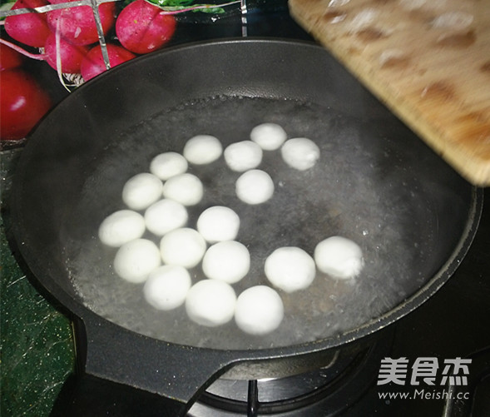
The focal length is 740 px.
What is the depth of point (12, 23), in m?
0.489
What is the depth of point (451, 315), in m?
0.465
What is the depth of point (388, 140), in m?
0.495
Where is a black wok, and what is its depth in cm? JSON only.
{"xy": [302, 212], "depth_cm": 46.2}
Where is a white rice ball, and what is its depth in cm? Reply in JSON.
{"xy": [210, 303], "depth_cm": 40.2}
